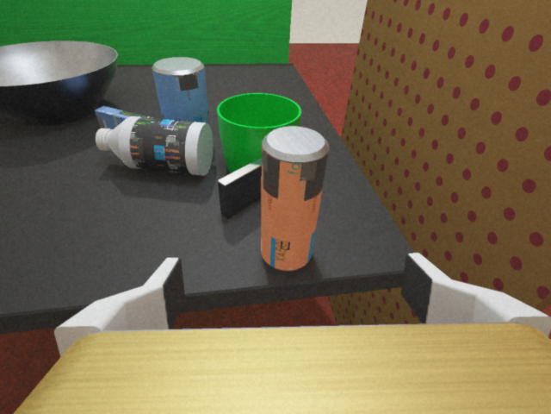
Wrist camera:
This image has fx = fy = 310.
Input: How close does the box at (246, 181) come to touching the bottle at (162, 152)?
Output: 6.3 centimeters.
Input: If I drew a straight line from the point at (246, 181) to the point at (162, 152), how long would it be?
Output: 11.9 centimeters.
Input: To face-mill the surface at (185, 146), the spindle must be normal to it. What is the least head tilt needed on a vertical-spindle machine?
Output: 55 deg.
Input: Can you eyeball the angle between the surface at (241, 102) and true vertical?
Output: 1 deg.
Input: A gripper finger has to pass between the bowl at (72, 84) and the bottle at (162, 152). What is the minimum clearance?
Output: 10.5 centimeters.
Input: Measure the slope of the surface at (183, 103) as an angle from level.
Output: 90 deg.
